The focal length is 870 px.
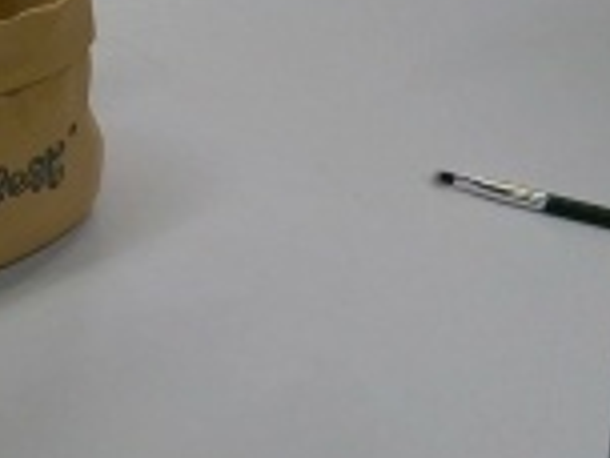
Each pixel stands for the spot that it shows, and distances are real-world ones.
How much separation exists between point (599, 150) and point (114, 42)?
193mm

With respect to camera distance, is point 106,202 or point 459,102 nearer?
point 106,202

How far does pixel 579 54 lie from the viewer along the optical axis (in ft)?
1.307

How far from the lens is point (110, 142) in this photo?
30.7cm

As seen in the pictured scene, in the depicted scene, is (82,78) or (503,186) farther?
(503,186)

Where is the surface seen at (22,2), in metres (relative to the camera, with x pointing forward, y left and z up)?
(0.257, 0.085, 0.069)

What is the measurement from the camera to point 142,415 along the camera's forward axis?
216 millimetres

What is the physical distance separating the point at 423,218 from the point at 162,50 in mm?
137

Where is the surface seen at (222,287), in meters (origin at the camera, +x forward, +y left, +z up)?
(0.256, 0.025, -0.017)

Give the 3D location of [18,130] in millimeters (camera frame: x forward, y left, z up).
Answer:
(222, 75, 26)

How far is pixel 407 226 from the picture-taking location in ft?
0.953

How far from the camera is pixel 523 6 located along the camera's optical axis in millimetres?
431

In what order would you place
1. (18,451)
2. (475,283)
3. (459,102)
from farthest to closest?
(459,102) > (475,283) > (18,451)

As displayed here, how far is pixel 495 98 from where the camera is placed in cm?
36.1

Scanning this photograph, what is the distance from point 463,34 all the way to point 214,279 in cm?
19.7

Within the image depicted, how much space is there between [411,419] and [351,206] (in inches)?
3.48

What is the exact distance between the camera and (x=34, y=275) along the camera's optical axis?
0.249 m

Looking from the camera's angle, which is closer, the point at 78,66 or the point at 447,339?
the point at 78,66

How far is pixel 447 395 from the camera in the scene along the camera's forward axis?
237 millimetres

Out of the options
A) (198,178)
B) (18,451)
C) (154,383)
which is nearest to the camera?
(18,451)

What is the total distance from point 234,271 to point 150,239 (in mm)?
29

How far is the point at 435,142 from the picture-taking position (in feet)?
1.089
